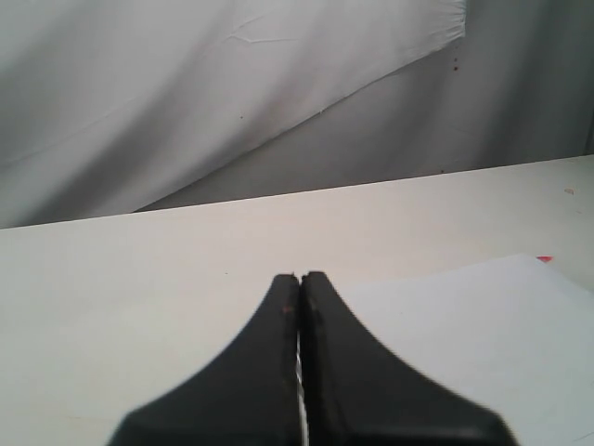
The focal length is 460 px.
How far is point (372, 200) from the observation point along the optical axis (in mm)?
731

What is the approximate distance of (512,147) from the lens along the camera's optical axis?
1.295 meters

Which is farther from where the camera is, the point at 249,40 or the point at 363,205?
the point at 249,40

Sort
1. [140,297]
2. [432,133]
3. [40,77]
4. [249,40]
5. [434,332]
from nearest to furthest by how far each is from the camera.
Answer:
[434,332] < [140,297] < [40,77] < [249,40] < [432,133]

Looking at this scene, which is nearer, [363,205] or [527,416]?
[527,416]

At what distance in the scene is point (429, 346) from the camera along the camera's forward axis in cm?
42.1

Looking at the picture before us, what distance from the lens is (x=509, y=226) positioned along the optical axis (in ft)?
2.107

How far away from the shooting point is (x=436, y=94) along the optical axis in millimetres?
1173

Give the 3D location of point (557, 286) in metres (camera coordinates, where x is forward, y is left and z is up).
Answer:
(0.505, -0.286, -0.092)

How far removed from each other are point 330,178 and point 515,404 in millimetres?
833

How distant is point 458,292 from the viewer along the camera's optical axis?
496mm

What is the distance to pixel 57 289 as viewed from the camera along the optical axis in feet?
1.683

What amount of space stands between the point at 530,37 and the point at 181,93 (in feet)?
2.907

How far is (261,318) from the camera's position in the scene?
9.1 cm

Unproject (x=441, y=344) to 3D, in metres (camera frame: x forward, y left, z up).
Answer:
(0.422, -0.133, -0.129)

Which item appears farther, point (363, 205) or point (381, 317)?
point (363, 205)

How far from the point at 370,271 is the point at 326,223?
0.136 m

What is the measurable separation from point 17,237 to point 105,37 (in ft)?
1.311

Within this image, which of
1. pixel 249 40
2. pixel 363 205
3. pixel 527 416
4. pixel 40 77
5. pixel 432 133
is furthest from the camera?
pixel 432 133

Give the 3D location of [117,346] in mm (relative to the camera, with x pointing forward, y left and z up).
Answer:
(428, 166, -133)

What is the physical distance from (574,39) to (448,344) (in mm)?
1110

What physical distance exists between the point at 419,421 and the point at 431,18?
3.756 ft

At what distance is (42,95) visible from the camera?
2.695ft
